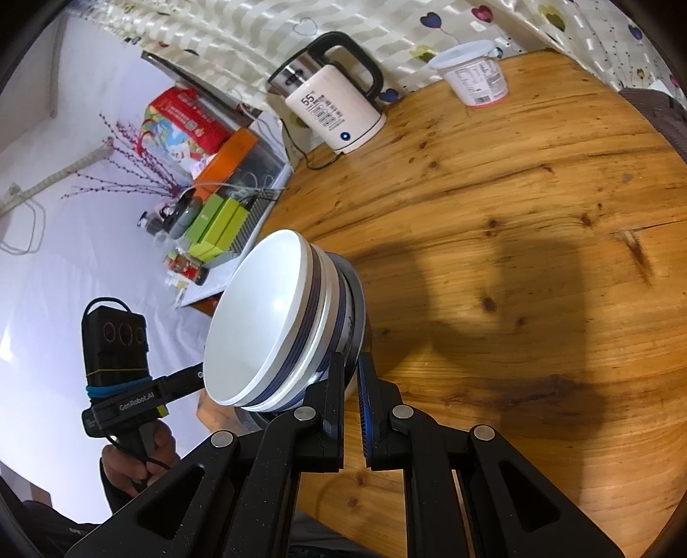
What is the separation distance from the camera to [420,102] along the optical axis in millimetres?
420

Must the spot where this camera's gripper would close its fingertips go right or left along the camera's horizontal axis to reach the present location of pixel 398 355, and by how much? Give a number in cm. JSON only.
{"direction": "right", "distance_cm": 4.5}

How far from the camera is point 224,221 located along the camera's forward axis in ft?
2.17

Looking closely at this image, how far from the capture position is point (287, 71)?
365 millimetres

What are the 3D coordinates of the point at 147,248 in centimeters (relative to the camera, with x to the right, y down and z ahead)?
(-93.6, -20.8, 99.7)

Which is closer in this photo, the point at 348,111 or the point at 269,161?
the point at 348,111

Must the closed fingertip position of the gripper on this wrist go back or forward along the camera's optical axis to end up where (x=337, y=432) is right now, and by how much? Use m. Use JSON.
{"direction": "back", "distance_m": 0.058}

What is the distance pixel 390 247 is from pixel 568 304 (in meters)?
0.19

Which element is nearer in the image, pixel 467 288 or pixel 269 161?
pixel 467 288

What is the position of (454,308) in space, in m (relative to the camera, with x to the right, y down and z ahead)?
(0.089, 0.013, 0.198)

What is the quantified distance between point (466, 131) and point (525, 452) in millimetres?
369

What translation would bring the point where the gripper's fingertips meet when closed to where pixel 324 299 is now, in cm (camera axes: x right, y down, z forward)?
(-1.0, -3.3, -0.2)

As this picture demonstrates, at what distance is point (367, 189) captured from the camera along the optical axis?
1.224ft

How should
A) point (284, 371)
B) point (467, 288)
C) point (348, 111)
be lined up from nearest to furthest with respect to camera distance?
point (284, 371) → point (467, 288) → point (348, 111)

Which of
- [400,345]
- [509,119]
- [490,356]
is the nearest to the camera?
[490,356]

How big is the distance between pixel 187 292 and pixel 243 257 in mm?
551

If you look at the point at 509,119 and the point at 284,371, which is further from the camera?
the point at 509,119

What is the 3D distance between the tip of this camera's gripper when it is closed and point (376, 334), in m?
0.12

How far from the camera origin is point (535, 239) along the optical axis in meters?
0.17

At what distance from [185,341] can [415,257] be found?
1249mm

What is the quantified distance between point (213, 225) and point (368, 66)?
54.8 centimetres

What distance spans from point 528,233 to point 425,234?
10.7cm

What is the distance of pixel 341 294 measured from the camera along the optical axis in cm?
13.7

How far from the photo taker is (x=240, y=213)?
2.274 ft

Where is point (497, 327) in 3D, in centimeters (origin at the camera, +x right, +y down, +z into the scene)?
(11.1, 2.6, 16.6)

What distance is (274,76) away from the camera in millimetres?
375

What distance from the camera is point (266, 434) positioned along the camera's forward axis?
0.07 meters
